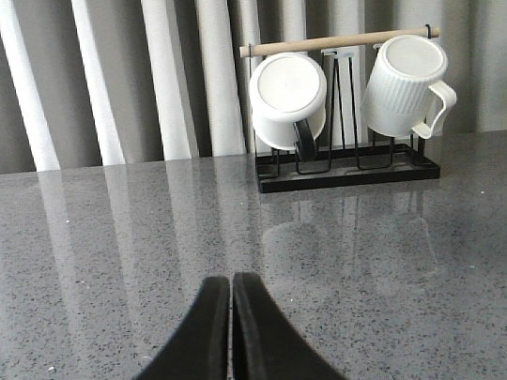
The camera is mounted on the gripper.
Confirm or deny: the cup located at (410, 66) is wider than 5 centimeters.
yes

